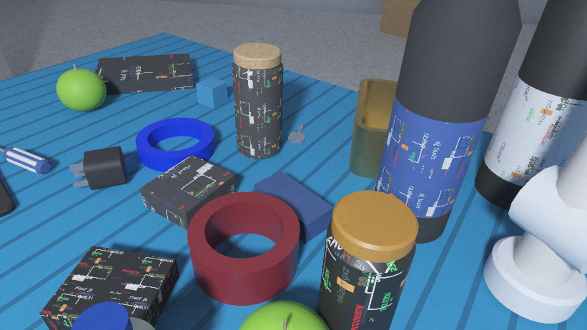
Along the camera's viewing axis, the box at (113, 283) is 34 cm out.
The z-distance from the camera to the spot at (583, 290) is 34 cm.
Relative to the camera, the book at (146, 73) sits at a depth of 71 cm.
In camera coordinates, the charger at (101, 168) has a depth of 46 cm.
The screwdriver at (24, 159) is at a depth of 49 cm.
